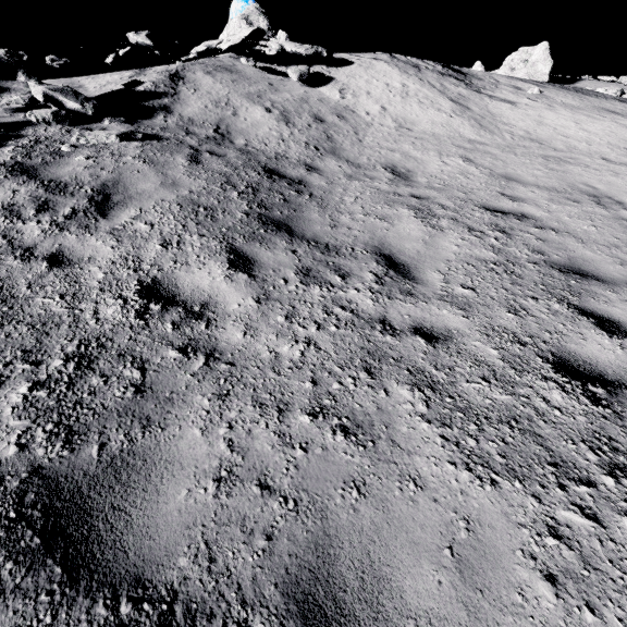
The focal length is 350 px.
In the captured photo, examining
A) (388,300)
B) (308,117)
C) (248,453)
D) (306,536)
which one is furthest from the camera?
(308,117)

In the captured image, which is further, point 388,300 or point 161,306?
point 388,300

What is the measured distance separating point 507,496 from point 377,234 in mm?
3931

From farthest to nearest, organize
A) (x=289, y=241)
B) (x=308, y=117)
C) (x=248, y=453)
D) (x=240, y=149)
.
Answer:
(x=308, y=117), (x=240, y=149), (x=289, y=241), (x=248, y=453)

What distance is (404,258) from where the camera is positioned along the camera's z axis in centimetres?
470

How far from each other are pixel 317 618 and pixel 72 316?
325 centimetres

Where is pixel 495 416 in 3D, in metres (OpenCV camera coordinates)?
(1.42, 0.80, 2.67)

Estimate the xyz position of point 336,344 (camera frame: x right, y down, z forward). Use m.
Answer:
(0.23, 0.30, 3.30)

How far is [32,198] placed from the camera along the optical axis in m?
5.03

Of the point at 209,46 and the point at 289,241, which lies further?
the point at 209,46

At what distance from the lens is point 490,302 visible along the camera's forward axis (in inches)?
155

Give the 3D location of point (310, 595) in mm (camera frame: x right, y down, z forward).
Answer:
(-12, 1386, 1689)

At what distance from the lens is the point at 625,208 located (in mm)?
6646

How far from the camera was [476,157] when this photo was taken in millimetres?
8902

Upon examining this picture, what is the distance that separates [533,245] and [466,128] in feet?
24.7

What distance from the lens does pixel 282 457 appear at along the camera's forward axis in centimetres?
231

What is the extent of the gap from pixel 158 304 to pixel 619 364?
14.8 feet

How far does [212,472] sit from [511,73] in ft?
101

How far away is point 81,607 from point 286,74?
51.1ft

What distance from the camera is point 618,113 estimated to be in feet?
42.7

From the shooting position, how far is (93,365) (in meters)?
2.89

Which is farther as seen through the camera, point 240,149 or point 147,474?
point 240,149

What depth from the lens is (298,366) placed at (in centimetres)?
306
